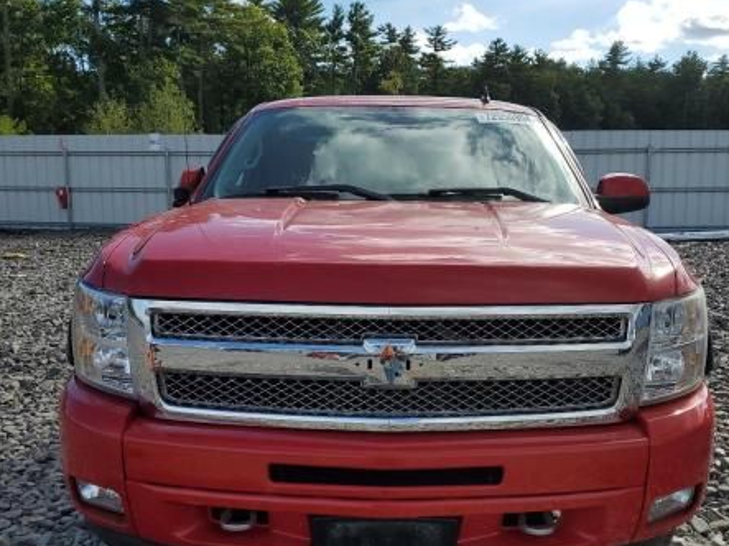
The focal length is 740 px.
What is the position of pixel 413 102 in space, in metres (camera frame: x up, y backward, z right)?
(0.86, -3.78, 0.25)

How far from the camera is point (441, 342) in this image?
6.37 ft

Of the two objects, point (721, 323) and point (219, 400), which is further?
point (721, 323)

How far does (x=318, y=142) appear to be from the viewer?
11.2 feet

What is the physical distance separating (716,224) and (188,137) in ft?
41.1

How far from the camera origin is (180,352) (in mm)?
2009

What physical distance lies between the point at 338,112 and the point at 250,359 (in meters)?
1.96

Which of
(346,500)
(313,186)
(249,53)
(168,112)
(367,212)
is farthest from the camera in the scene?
(249,53)

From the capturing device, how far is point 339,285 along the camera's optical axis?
1930 millimetres

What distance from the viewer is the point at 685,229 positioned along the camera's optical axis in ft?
55.3

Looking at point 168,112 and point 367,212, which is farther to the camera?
point 168,112

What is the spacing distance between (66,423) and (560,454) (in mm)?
1404

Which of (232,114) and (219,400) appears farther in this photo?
(232,114)

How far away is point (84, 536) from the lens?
9.89 ft

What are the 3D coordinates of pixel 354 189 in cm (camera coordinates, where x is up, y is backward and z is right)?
(33, -301, -4)

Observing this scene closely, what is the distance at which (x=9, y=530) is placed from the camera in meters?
3.10

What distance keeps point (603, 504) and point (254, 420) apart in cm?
97

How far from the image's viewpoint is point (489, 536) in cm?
198

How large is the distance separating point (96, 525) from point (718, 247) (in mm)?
13838

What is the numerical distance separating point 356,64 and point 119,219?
65.2 m

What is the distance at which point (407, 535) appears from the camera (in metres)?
1.94

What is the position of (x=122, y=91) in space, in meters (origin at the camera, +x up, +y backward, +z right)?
(11.73, -49.12, -15.62)

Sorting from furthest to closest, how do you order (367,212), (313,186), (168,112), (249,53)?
(249,53)
(168,112)
(313,186)
(367,212)
